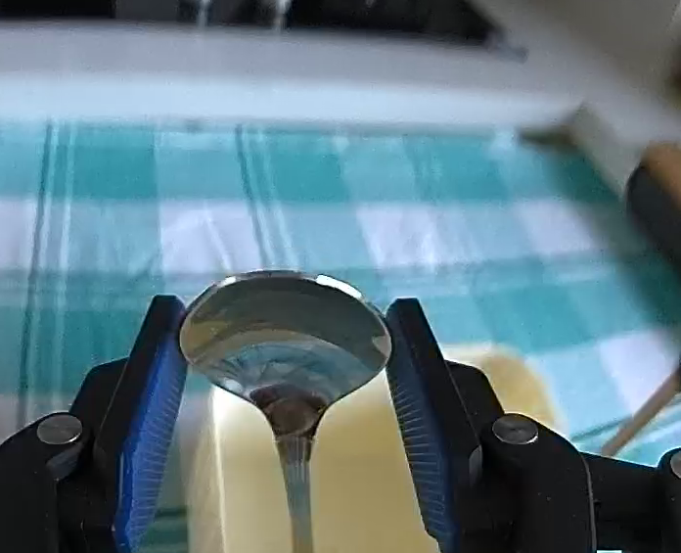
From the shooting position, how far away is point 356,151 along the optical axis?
1.897 ft

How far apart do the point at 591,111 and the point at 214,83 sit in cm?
45.1

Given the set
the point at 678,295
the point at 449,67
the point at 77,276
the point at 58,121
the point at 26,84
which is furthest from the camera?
the point at 449,67

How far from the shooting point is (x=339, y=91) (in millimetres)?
561

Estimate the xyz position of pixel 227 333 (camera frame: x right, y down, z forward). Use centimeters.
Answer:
(-2.0, 1.0, 10.7)

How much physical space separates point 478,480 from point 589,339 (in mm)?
466

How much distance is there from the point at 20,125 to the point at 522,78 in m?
0.557

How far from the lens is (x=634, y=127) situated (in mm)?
673

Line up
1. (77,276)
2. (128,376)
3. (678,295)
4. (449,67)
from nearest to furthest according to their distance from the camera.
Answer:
(128,376), (77,276), (678,295), (449,67)

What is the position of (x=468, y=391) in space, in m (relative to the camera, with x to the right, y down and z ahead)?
(0.020, 0.018, 0.091)

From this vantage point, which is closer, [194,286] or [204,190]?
[194,286]

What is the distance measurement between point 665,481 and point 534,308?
1.469ft

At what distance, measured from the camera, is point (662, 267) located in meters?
0.592

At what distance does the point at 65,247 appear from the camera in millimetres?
411

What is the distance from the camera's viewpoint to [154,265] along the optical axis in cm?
42.6

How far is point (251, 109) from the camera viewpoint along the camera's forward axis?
0.545 meters

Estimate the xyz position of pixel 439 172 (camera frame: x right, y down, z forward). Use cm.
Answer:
(10.0, -10.2, 59.5)

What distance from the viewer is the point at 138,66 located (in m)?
0.493

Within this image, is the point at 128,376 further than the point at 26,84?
No

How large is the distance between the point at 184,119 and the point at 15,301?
0.796 feet

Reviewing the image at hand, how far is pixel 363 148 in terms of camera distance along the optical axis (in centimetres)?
58.4

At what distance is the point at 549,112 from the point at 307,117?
304 millimetres

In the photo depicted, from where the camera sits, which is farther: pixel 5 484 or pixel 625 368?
pixel 625 368
